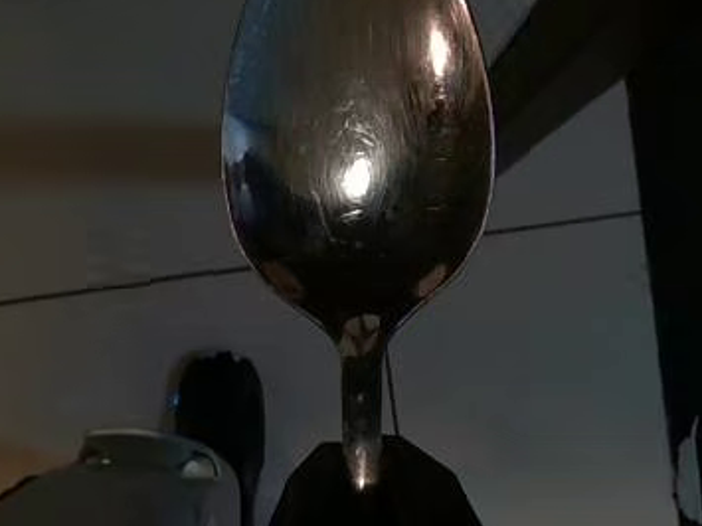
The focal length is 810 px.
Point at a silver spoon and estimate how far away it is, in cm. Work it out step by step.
Location: (356, 129)
Opposite edges: (228, 199), (489, 199)
Apparent span = 489 - 228 = 261 px
True span ≈ 3.5 cm
Depth = focal length · true span / apparent span = 810 · 3.5 / 261 = 10.9 cm
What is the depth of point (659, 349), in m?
0.630
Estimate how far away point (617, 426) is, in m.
0.633
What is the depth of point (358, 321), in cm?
10.9
